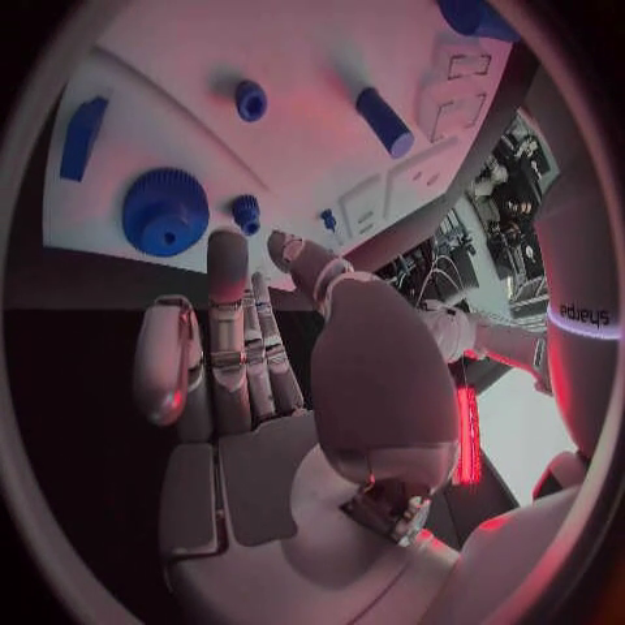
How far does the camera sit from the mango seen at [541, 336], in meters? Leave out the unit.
Not visible

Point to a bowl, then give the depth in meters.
Bowl not found

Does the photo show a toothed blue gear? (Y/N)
Y

